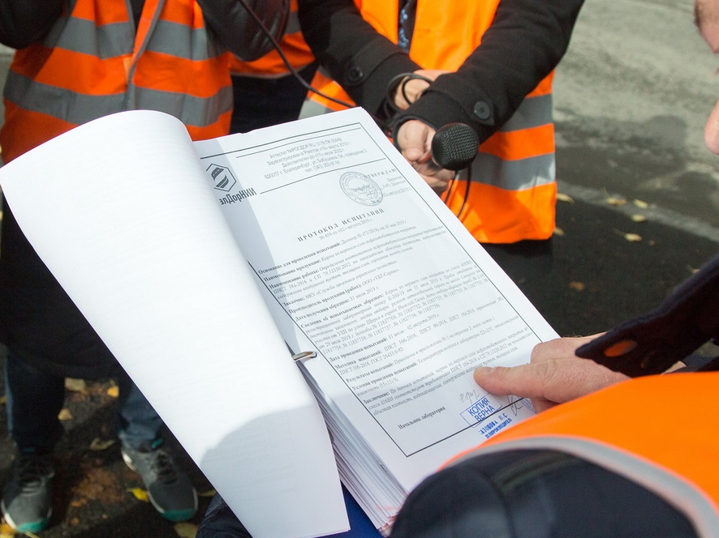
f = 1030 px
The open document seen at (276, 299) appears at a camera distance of 72.4 cm.
